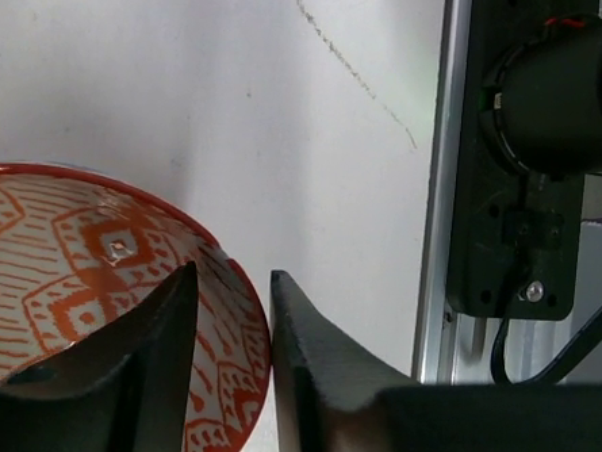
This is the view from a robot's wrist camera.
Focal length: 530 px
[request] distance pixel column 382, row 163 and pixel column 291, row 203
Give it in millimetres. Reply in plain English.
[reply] Best guess: 47 millimetres.
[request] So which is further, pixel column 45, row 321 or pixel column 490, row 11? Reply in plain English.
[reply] Pixel column 490, row 11 sits farther back.
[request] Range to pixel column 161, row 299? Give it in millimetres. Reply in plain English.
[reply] I'd estimate 113 millimetres.
